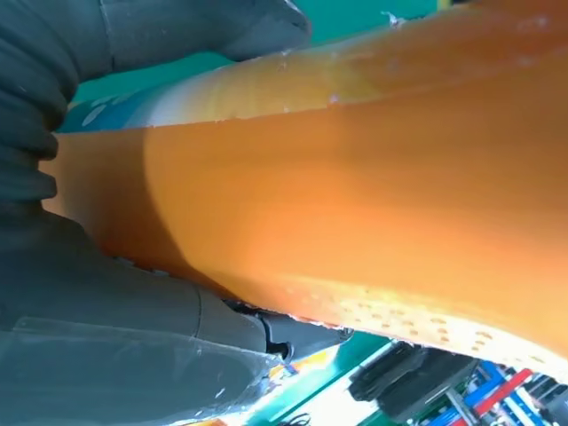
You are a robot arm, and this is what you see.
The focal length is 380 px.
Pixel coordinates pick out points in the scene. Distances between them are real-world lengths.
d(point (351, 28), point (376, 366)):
68.1 cm
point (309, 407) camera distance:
76.2 cm
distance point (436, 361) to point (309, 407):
28.4 cm
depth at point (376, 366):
75.7 cm
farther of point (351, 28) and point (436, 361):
point (436, 361)
